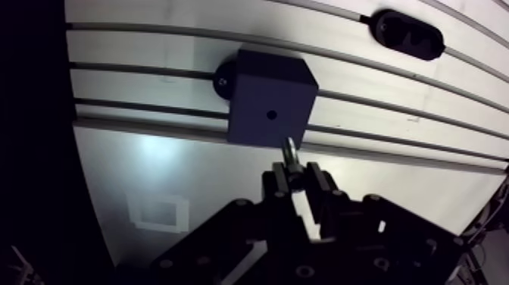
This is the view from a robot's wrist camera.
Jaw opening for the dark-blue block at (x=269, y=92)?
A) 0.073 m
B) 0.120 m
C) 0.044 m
A

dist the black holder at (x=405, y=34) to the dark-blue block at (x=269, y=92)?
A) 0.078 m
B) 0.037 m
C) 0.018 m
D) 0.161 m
D

